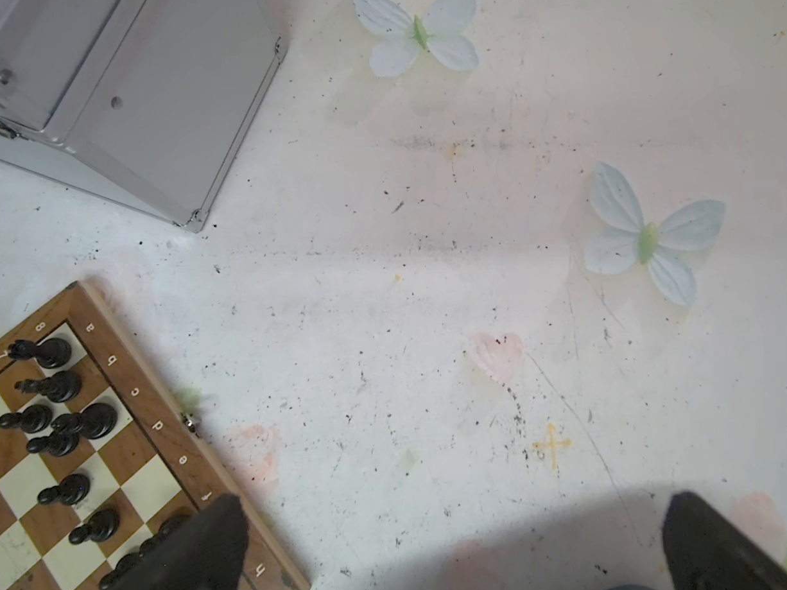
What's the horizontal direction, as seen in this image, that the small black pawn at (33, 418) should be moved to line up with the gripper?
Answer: right
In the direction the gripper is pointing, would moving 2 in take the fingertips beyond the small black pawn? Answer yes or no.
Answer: no
